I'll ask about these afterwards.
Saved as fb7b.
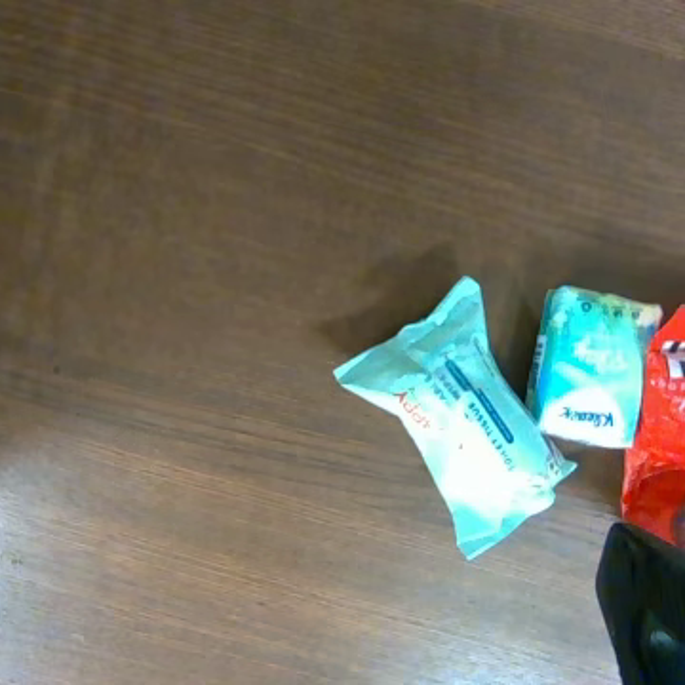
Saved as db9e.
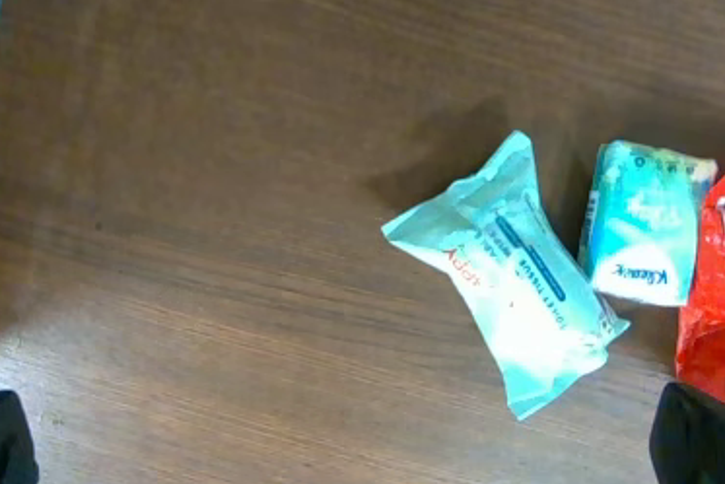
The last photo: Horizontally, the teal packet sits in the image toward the right.
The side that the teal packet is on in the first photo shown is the right.
